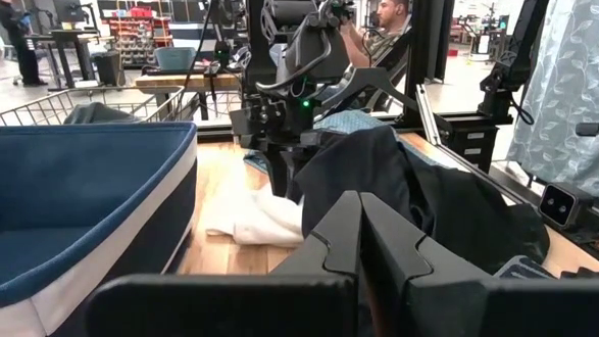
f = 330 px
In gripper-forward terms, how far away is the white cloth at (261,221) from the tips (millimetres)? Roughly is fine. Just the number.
311

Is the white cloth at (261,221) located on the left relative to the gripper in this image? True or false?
true

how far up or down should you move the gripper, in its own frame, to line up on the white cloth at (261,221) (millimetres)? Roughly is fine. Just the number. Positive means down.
+189

